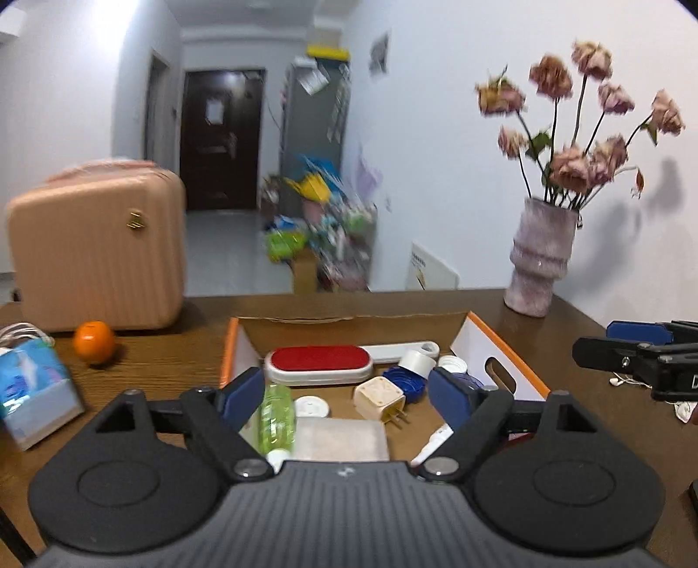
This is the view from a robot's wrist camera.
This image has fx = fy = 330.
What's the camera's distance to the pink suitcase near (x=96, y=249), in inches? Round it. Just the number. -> 14
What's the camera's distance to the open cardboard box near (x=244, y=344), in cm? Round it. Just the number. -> 37
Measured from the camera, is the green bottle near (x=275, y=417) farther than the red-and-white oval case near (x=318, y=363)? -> no
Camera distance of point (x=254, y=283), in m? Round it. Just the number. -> 2.43
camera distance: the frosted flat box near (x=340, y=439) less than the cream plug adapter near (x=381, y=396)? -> yes
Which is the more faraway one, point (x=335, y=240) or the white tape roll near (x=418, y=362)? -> point (x=335, y=240)
